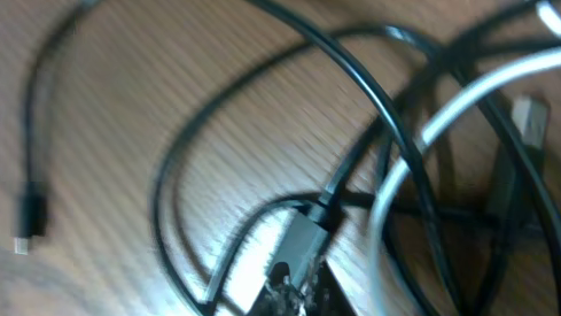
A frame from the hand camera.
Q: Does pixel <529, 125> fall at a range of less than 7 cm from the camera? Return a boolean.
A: False
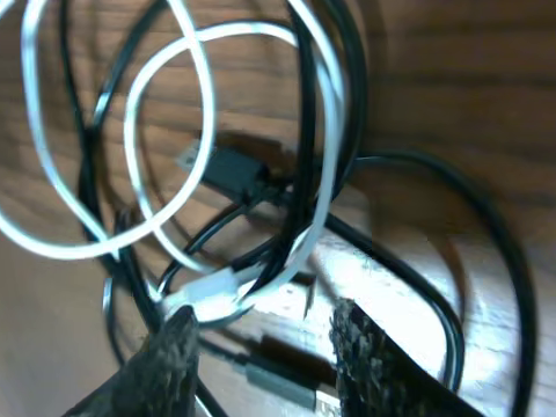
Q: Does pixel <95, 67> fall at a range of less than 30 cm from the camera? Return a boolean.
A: True
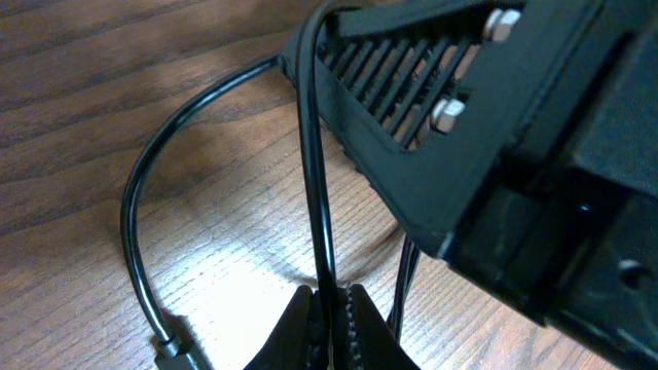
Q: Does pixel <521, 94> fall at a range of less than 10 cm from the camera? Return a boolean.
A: True
